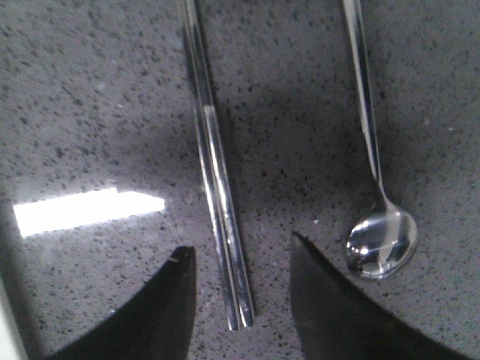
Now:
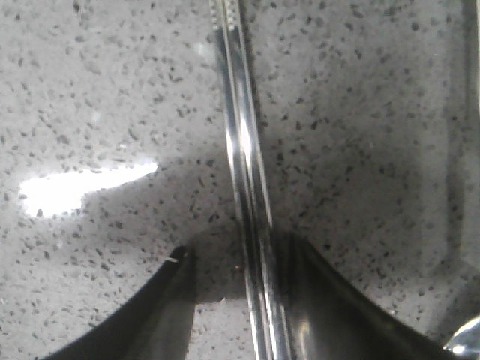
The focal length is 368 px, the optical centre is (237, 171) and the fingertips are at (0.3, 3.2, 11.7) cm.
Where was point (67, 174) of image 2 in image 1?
[80, 126]
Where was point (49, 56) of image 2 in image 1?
[71, 46]
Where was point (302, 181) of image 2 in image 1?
[244, 128]
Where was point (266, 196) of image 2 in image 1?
[219, 139]
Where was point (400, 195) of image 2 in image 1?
[311, 135]
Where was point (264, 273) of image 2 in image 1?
[220, 187]
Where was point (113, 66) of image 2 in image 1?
[114, 52]
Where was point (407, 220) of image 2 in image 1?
[318, 153]
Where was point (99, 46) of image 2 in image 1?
[105, 39]
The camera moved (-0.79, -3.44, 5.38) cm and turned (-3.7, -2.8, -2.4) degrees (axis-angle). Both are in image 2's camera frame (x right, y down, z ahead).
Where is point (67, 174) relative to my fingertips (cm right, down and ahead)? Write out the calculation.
Same point in image 1: (80, 126)
Lens distortion: small
Without the rotation = (80, 126) rotated by (3.7, 2.8, 2.4) degrees = (102, 97)
Disparity in y = 97 - 174 = -77 px
Pixels from centre = 97 - 171 = -74 px
Depth = (focal length * move down - pixels from centre * move ahead) / disparity = (368 * (-3.44) - (-74) * 5.38) / (-77) = (-1265.92 - (-398.12)) / (-77) = -867.8 / (-77) = 11.3 cm
Right of the camera = (x - centre x) * depth / focal length = (67 - 237) * 11.3 / 368 = -5.2 cm
Down from the camera = (y - centre y) * depth / focal length = (174 - 171) * 11.3 / 368 = 0.1 cm
Offset = (right, down, depth) - fingertips = (-5.2, 0.1, 11.3) - (0.3, 3.2, 11.7) = (-5.5, -3.1, -0.4) cm
Between the fingers? no
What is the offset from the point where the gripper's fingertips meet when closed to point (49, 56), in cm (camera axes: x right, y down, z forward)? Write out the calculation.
Same point in image 1: (71, 46)
Lens distortion: small
Without the rotation = (71, 46) rotated by (3.7, 2.8, 2.4) degrees = (94, 15)
Disparity in x = 94 - 49 = 45 px
Pixels from centre = 94 - 237 = -143 px
Depth = (focal length * move right - pixels from centre * move ahead) / disparity = (368 * (-0.79) - (-143) * 5.38) / 45 = (-290.72 - (-769.34)) / 45 = 478.62 / 45 = 10.6 cm
Right of the camera = (x - centre x) * depth / focal length = (49 - 237) * 10.6 / 368 = -5.4 cm
Down from the camera = (y - centre y) * depth / focal length = (56 - 171) * 10.6 / 368 = -3.3 cm
Offset = (right, down, depth) - fingertips = (-5.4, -3.3, 10.6) - (0.3, 3.2, 11.7) = (-5.7, -6.5, -1.1) cm
Between the fingers? no
